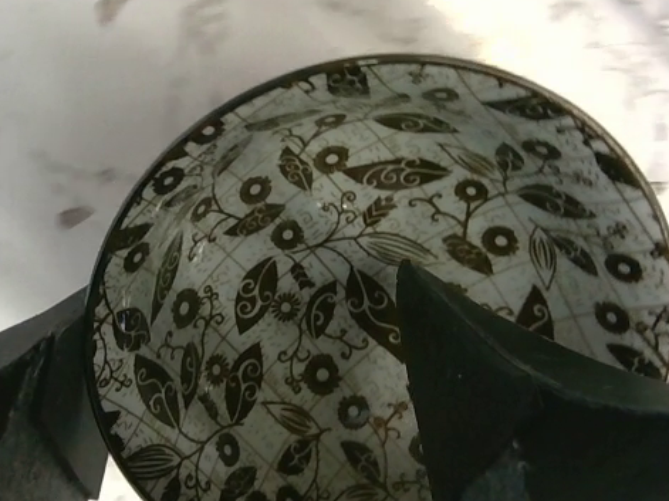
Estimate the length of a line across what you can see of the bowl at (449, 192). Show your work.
Physical size ≈ 11.1 cm
Opposite edges: (122, 470), (601, 131)
Size in pixels = √((601 − 122)² + (470 − 131)²) = 587 px
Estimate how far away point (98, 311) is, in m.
0.10
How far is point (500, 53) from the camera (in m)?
0.15
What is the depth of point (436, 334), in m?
0.11
